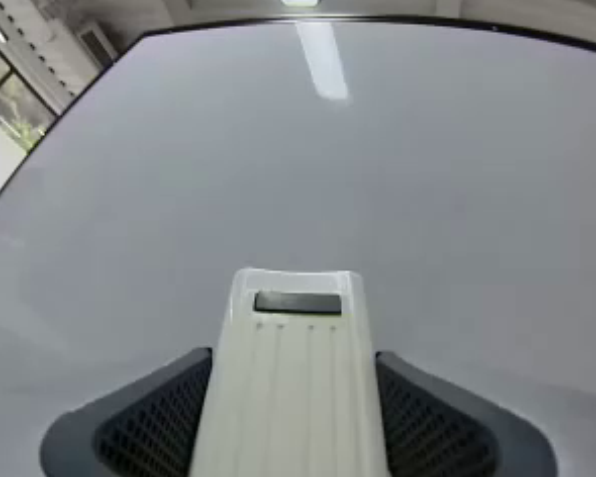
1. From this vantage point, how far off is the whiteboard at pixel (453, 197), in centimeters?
~20.8 cm
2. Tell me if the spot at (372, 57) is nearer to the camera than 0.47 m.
Yes
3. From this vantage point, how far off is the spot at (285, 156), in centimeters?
~25.0 cm
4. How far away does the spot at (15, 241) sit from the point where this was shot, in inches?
~10.9 in
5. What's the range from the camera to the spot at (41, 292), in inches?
~9.4 in
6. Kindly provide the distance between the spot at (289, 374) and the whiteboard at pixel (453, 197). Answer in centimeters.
~17.8 cm
